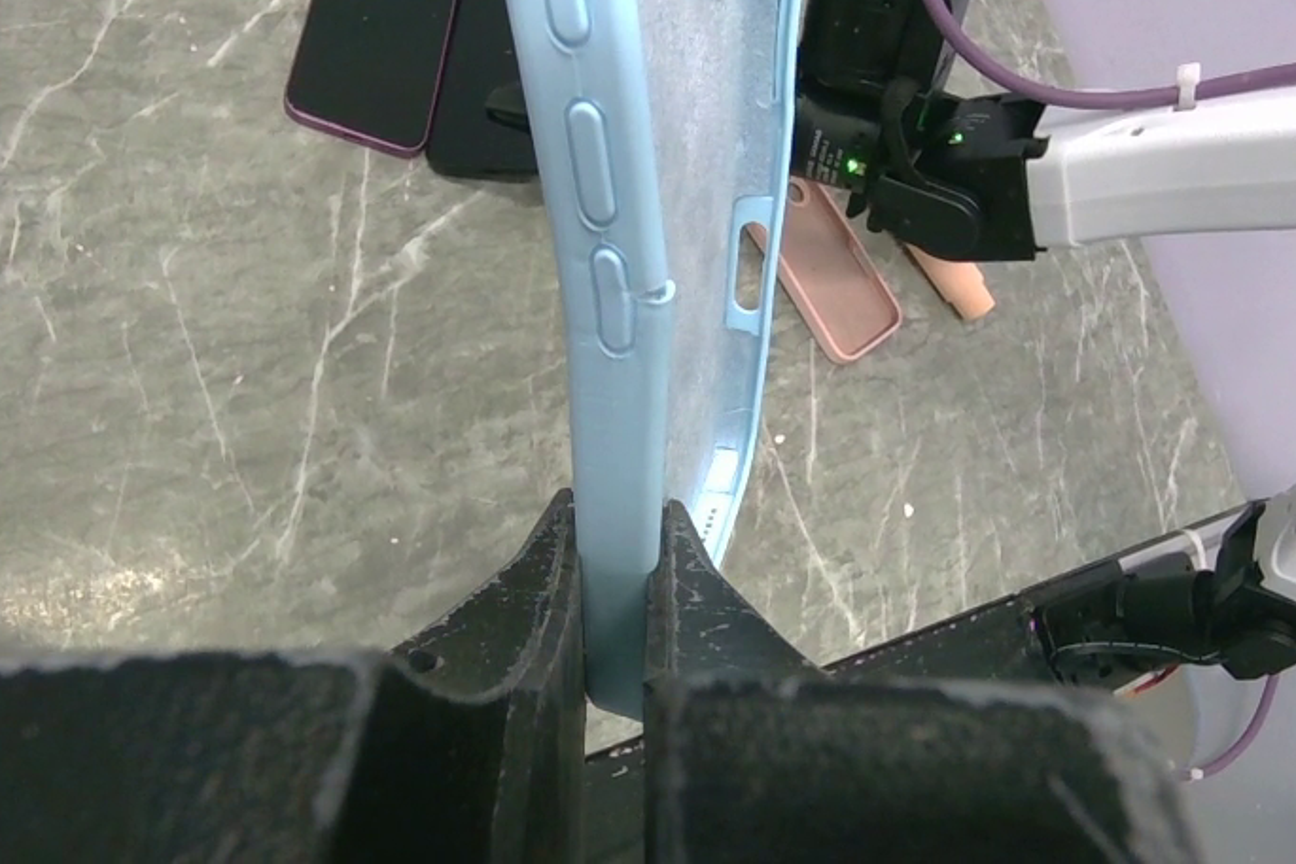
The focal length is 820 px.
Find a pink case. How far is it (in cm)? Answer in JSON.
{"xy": [837, 288], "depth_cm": 55.8}
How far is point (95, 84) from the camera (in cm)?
36.8
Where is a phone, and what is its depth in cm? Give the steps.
Location: (369, 55)
Opposite edges: (301, 32), (442, 59)
Apparent size = √((442 - 301)² + (59 - 32)²) = 144 px
True size ≈ 7.2 cm
Depth = focal length · true size / apparent size = 820 · 7.2 / 144 = 41.0 cm
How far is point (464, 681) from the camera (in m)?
0.070
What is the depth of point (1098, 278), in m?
0.733
